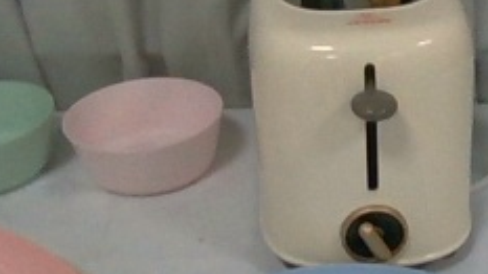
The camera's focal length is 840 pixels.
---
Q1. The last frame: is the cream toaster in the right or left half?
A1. right

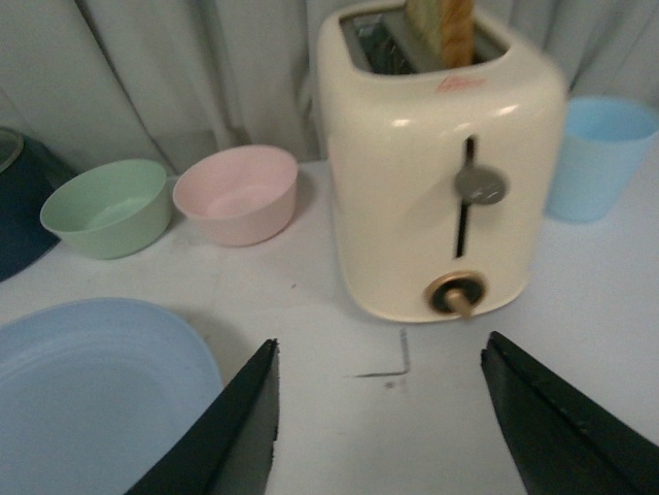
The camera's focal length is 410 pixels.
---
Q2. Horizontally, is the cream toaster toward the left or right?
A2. right

